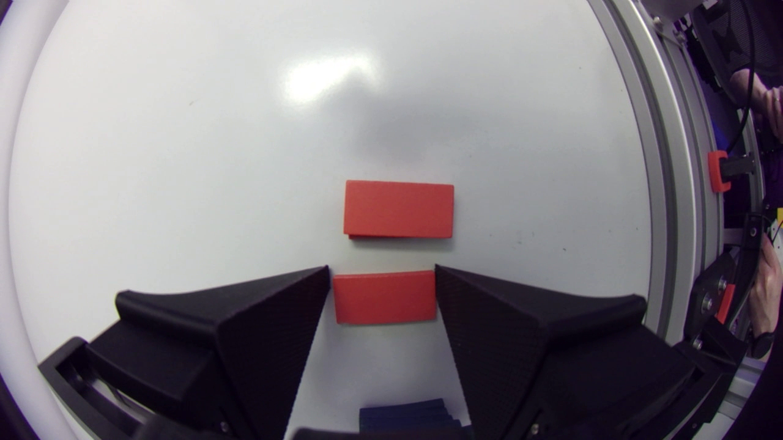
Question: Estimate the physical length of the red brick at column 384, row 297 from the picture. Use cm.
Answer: Approximately 4.3 cm.

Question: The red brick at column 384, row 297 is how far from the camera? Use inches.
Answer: Close to 4.5 in.

